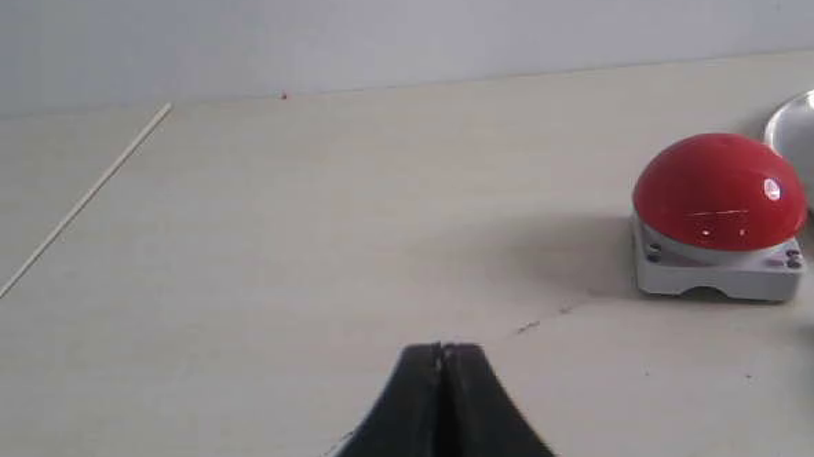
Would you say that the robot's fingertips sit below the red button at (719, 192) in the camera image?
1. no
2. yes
2
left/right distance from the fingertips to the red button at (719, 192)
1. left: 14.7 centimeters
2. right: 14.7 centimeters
2
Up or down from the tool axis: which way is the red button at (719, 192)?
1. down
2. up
1
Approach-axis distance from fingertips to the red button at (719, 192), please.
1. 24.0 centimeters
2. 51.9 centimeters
1
